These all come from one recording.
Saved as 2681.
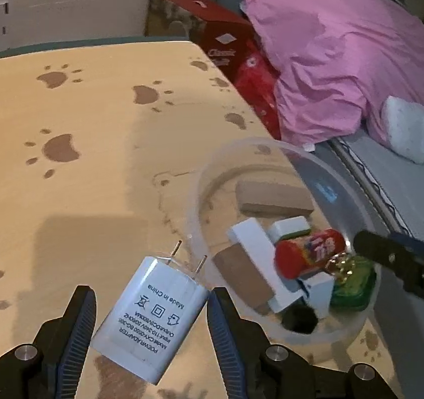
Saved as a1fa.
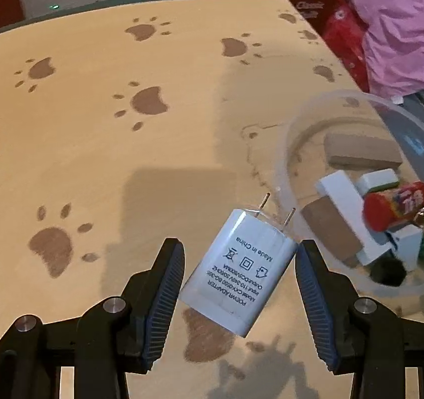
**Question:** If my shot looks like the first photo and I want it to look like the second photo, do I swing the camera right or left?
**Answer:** left

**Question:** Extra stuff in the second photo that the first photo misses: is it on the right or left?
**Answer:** left

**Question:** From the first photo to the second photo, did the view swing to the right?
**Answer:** no

